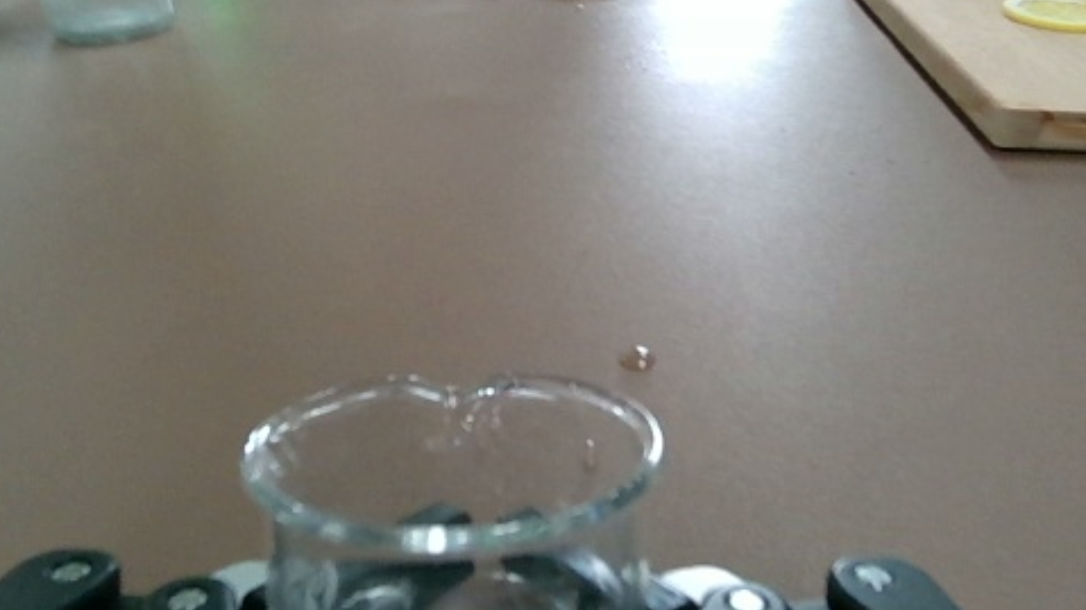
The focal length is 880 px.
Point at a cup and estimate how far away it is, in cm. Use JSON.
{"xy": [461, 572], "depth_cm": 10.6}
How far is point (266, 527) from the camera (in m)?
0.180
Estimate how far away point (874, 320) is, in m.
0.244
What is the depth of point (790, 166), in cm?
33.9
